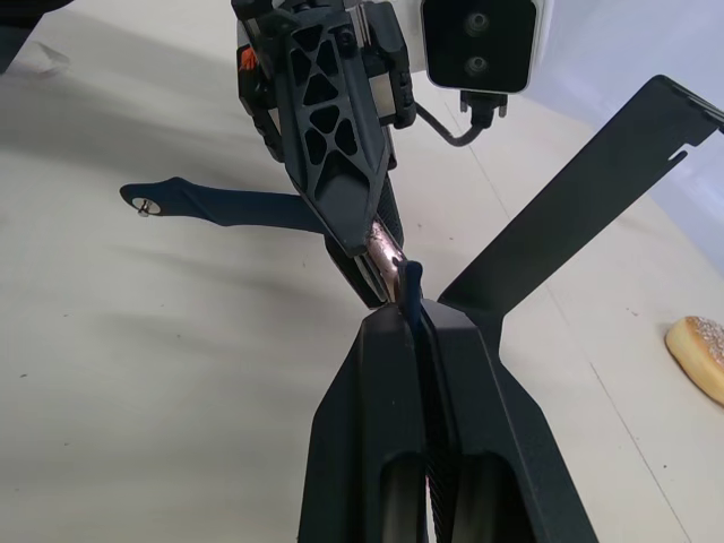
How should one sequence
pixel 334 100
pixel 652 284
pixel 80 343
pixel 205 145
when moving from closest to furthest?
1. pixel 334 100
2. pixel 80 343
3. pixel 205 145
4. pixel 652 284

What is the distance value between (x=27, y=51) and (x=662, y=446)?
48.3 centimetres

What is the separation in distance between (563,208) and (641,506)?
17.9 cm

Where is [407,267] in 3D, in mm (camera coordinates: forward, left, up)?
(87, -9, 0)

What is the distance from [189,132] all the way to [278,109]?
7.45 inches

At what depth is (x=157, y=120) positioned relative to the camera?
0.280m

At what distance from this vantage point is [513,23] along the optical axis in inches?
6.03

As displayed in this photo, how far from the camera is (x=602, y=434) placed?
0.280 meters

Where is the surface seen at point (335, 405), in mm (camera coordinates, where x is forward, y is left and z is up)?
(68, 4, -21)

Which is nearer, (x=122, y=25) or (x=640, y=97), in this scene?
(x=640, y=97)

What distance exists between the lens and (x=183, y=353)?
18.9cm

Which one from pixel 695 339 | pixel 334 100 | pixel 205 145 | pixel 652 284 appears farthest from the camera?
pixel 652 284

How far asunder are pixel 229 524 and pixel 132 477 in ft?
0.120

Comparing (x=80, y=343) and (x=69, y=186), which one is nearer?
(x=80, y=343)

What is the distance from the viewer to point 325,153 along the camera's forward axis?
0.117 meters

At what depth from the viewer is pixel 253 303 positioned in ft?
0.726

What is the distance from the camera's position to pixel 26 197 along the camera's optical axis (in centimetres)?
20.4

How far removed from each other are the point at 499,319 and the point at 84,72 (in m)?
0.309

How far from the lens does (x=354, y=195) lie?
0.114 meters

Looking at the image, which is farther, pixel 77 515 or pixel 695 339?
pixel 695 339

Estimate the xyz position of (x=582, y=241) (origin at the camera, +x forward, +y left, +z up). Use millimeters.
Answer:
(245, -122, 16)

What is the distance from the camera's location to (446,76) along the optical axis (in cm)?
17.5

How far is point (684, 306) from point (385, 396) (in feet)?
1.783
